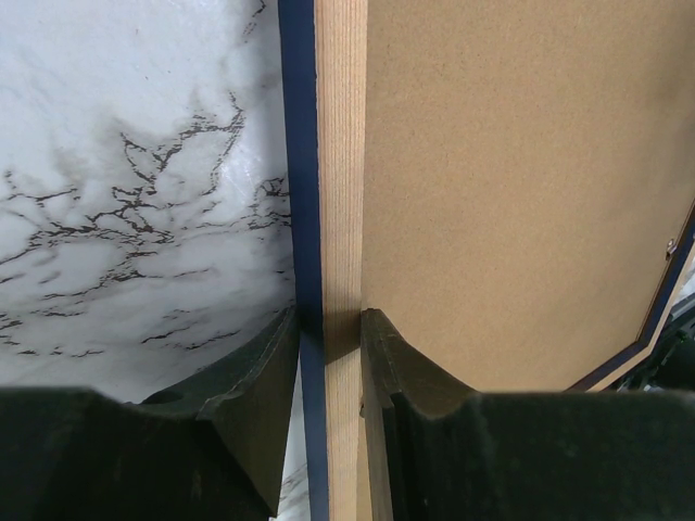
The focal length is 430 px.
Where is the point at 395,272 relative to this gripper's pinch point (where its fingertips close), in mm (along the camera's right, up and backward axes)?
(23, 16, -10)

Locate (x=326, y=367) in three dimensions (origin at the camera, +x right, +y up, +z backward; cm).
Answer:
(-0.8, -3.5, -14.7)

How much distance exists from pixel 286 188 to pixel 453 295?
0.093 m

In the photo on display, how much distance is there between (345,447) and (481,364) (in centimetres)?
9.3

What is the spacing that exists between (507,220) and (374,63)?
0.097m

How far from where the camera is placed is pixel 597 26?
166mm

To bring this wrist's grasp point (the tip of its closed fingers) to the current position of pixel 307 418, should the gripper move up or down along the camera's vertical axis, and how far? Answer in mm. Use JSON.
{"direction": "down", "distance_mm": 44}

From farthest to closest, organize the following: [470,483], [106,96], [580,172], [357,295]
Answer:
[580,172], [357,295], [106,96], [470,483]

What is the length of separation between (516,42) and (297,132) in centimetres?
8.7

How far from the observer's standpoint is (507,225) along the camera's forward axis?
0.185 m

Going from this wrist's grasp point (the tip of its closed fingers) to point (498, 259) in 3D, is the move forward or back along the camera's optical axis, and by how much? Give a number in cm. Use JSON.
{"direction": "forward", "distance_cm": 4.4}

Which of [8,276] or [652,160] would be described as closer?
[8,276]

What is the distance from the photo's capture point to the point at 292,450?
18.5cm

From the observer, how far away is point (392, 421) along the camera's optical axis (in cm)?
6.1

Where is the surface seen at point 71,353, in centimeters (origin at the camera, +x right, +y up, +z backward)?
(-7.6, -2.4, -11.4)

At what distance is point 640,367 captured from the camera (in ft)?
1.381

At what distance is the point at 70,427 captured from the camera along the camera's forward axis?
32 millimetres

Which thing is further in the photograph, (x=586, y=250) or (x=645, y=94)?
(x=586, y=250)

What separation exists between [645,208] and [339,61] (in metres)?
0.246

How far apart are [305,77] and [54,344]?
0.095 m

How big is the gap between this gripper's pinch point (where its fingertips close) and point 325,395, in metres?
0.029

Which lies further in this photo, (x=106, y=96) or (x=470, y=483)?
(x=106, y=96)

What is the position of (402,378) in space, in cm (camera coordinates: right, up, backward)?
(1.0, -2.2, -8.5)

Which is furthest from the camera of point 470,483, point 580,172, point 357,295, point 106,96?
point 580,172

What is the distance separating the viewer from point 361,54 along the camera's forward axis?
107 millimetres

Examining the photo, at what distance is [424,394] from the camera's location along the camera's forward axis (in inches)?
2.96

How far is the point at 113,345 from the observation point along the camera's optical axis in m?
0.120
